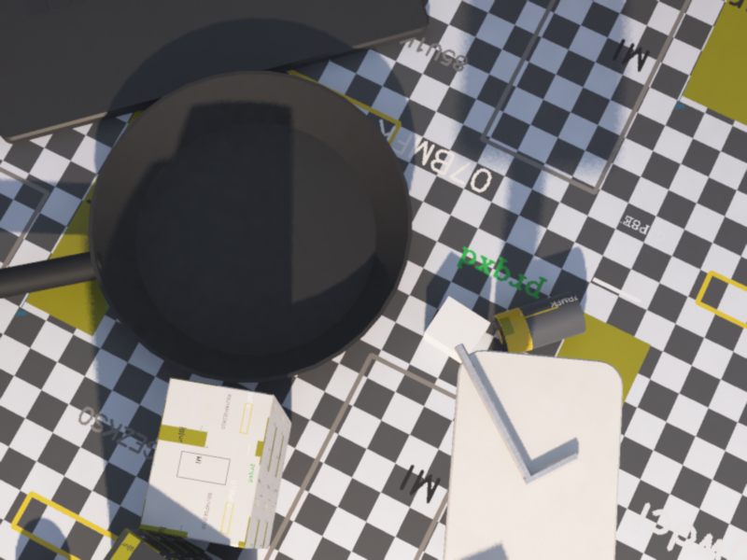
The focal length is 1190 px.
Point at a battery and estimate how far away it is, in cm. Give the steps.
Position in the image: (540, 323)
Opposite edges: (499, 336), (581, 310)
Span in pixels = √((581 − 499)² + (336 − 310)²) = 86 px
Physical span ≈ 6.4 cm
Depth = focal length × physical span ÷ span in pixels = 1190 × 6.4 ÷ 86 = 88.6 cm
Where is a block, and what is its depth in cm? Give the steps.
Position in the image: (456, 329)
Opposite edges: (435, 317), (477, 344)
Span in pixels = √((477 − 435)² + (344 − 317)²) = 50 px
Physical span ≈ 3.6 cm
Depth = focal length × physical span ÷ span in pixels = 1190 × 3.6 ÷ 50 = 85.7 cm
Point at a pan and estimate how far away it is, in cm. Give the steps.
Position in the image: (243, 228)
Opposite edges: (102, 168), (398, 285)
Span in pixels = √((398 − 102)² + (285 − 168)²) = 318 px
Physical span ≈ 23.9 cm
Depth = focal length × physical span ÷ span in pixels = 1190 × 23.9 ÷ 318 = 89.4 cm
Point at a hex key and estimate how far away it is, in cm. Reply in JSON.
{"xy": [504, 429], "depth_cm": 63.7}
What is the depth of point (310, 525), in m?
0.877
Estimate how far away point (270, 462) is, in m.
0.782
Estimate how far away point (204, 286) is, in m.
0.914
